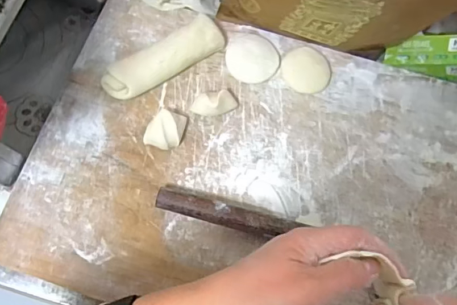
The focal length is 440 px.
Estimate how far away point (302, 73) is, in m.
0.551
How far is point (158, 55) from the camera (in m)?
0.548
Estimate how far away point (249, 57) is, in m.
0.575
